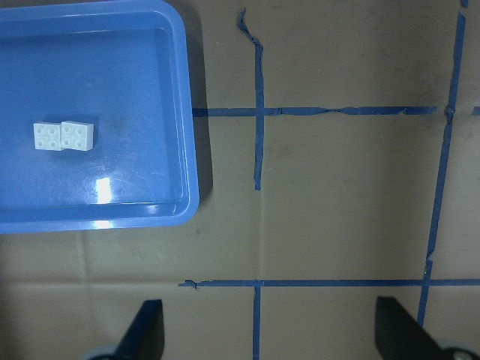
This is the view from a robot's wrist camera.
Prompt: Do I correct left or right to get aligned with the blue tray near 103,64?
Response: Left.

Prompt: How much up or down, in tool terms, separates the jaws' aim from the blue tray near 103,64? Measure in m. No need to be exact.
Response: That's 0.17 m up, gripper frame.

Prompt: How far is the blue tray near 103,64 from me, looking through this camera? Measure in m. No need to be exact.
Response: Estimated at 0.43 m.

